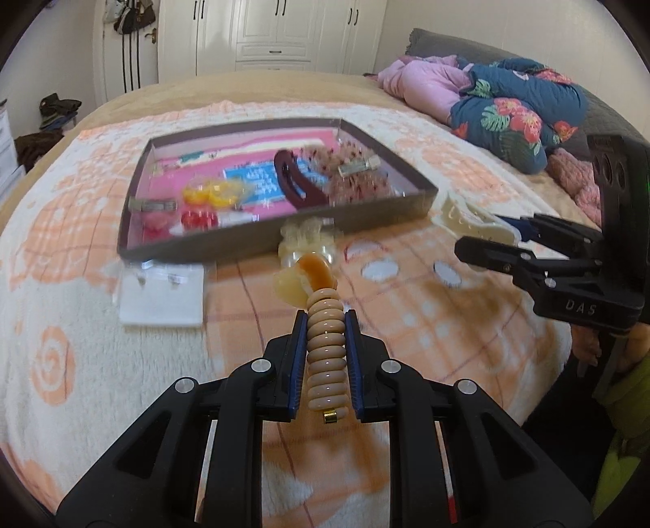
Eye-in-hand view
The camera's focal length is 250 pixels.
**What's the depth of the surface at column 128, row 279 in this frame? I need it in cm. Just the number.**
13.0

**Which would the camera see as farther away: the surface at column 451, row 328 or the surface at column 385, row 230?**
surface at column 385, row 230

**Could you estimate how far the surface at column 317, row 58 is from the camera? I need it in cm. Just the number.**
203.8

**How far from the surface at column 451, row 328 is the surface at column 385, row 230? I need it in cm. Just the number.**
11.6

